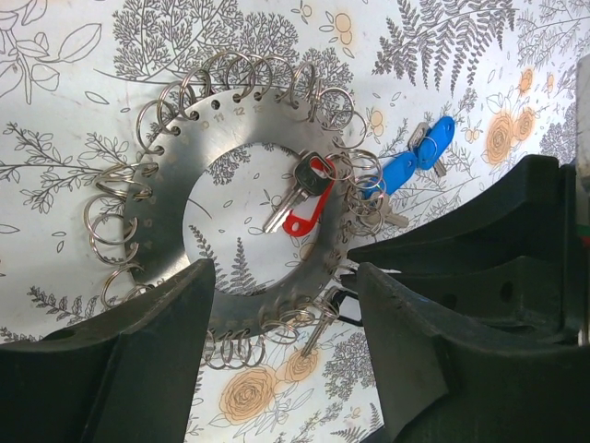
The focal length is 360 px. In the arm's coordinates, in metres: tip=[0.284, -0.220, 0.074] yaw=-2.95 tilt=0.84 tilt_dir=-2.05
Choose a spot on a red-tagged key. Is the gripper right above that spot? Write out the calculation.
Red-tagged key: at (298, 226)
Going straight down, the gripper lands at: (226, 237)
Offset right in the image ≈ 0.046 m
Offset up in the image ≈ 0.000 m
Image right, in the arm's axes = (cos(yaw), sin(yaw)) = (cos(-2.95), sin(-2.95)) = (-0.982, -0.190)
Image up, in the arm's axes = (-sin(yaw), cos(yaw)) = (0.190, -0.982)
Move = offset right · image right + offset up · image up = 0.046 · (-0.982, -0.190) + 0.000 · (0.190, -0.982) = (-0.045, -0.009) m
New position = tip + move = (0.284, -0.220) + (-0.045, -0.009) = (0.239, -0.229) m
Length of the move = √((-0.045)² + (-0.009)²) = 0.046 m
Lined up (within 0.02 m)? 0.046 ≥ 0.02, so no
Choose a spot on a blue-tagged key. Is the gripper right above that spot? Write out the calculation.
Blue-tagged key: at (437, 140)
Going straight down, the gripper lands at: (226, 237)
Offset right in the image ≈ 0.160 m
Offset up in the image ≈ 0.049 m
Image right, in the arm's axes = (cos(yaw), sin(yaw)) = (cos(-2.95), sin(-2.95)) = (-0.982, -0.190)
Image up, in the arm's axes = (-sin(yaw), cos(yaw)) = (0.190, -0.982)
Move = offset right · image right + offset up · image up = 0.160 · (-0.982, -0.190) + 0.049 · (0.190, -0.982) = (-0.148, -0.079) m
New position = tip + move = (0.284, -0.220) + (-0.148, -0.079) = (0.136, -0.299) m
Length of the move = √((-0.148)² + (-0.079)²) = 0.168 m
Lined up (within 0.02 m)? 0.168 ≥ 0.02, so no
